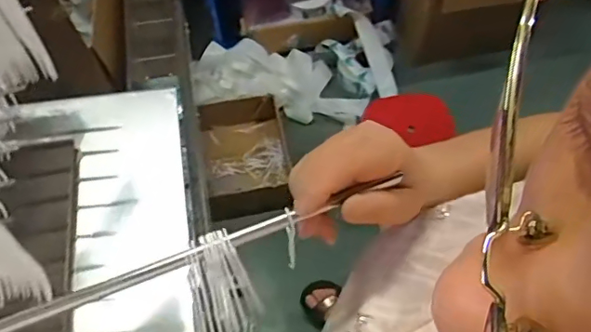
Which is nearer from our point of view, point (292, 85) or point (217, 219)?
point (217, 219)

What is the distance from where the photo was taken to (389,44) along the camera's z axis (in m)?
1.939

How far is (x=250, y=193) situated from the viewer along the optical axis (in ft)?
5.062

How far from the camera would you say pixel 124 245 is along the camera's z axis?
49.2 cm

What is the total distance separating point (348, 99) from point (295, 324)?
801 mm

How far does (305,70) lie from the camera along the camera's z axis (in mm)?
1858

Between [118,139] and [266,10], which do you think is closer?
[118,139]

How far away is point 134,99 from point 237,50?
1.272 m

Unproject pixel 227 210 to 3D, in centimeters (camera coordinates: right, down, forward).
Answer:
(-21.5, 14.0, 166.8)

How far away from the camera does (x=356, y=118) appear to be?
1828 millimetres

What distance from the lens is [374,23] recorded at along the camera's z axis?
1923mm

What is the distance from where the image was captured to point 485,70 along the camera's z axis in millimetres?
1962

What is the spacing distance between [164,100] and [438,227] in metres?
0.329

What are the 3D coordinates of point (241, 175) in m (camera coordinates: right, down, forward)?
(-0.174, 0.030, 1.696)

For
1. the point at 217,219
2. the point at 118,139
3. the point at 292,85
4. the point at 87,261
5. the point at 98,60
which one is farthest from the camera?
the point at 292,85

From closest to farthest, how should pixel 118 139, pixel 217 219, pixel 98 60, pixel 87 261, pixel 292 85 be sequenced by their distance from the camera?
pixel 87 261
pixel 118 139
pixel 98 60
pixel 217 219
pixel 292 85

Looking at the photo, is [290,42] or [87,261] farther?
[290,42]

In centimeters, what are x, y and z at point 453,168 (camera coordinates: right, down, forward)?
(12.2, 0.2, 40.8)

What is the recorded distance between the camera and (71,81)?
1364 millimetres

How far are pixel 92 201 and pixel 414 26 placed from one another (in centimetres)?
159.1

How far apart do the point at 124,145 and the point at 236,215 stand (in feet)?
3.761

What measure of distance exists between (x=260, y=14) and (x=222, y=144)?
0.572 m

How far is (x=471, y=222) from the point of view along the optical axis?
0.339m
